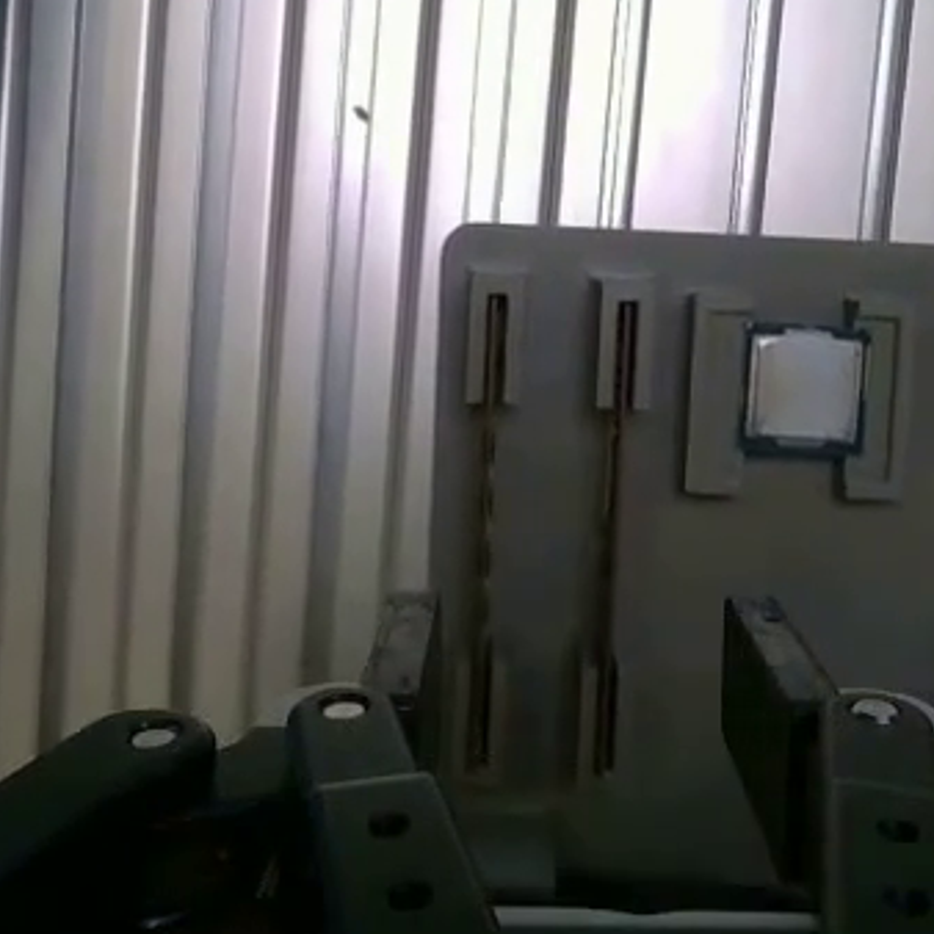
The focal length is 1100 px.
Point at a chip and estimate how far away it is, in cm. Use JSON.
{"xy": [805, 391], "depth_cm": 31.2}
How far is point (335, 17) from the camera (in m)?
0.320
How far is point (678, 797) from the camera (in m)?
0.330
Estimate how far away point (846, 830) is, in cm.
8.6
